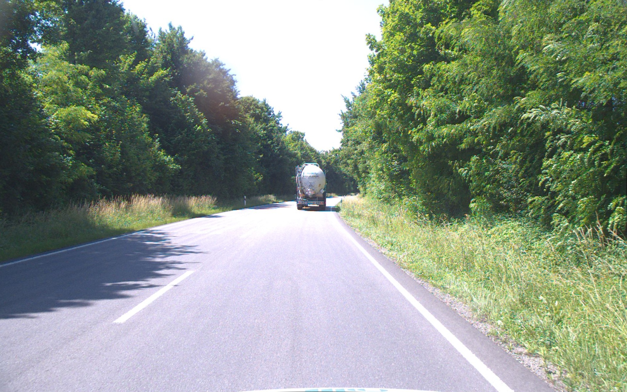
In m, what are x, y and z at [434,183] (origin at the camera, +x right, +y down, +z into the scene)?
(5.24, -0.42, 23.93)

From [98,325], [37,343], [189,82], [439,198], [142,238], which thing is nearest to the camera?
[37,343]

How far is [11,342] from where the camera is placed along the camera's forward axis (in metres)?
5.37

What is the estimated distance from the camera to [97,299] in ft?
24.9

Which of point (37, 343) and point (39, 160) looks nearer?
point (37, 343)

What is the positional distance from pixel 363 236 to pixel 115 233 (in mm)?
8806

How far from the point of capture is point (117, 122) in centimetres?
3431

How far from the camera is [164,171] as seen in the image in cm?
3703

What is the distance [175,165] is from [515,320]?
34448mm

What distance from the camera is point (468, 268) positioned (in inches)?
405

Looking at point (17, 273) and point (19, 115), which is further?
point (19, 115)

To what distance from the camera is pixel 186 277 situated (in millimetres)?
9531

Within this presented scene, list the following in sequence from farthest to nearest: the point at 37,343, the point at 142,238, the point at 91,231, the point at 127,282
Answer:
the point at 91,231 → the point at 142,238 → the point at 127,282 → the point at 37,343

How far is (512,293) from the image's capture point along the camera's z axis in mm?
8139

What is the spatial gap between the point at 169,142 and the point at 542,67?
38.1 meters

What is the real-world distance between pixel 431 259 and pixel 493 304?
163 inches

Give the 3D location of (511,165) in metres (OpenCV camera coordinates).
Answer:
(5.28, -0.72, 14.47)

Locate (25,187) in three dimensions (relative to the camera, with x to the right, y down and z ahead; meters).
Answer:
(-11.22, -0.20, 20.20)

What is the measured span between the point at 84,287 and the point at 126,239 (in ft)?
28.3

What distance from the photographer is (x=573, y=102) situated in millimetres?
11327

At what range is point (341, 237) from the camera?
1866 centimetres

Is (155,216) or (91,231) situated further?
(155,216)

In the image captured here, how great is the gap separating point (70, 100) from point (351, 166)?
5350 centimetres
